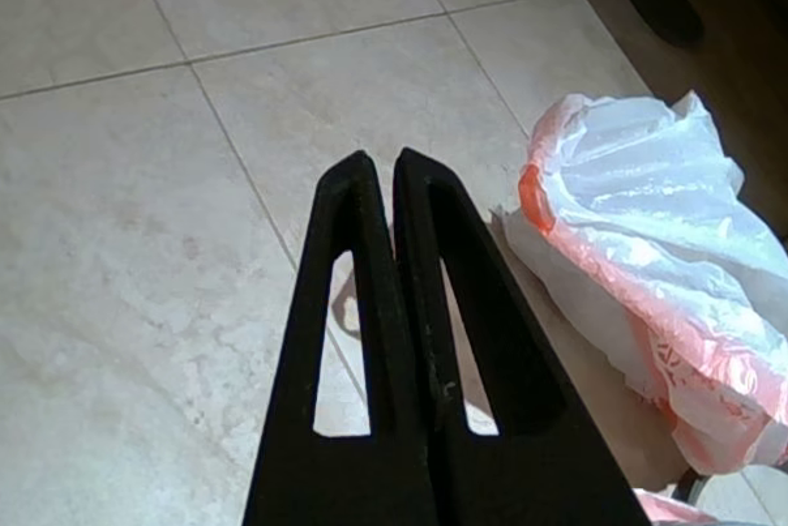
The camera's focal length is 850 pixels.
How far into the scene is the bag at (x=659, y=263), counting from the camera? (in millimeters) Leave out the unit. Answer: 491
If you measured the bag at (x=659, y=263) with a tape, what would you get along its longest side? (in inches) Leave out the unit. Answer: 11.4
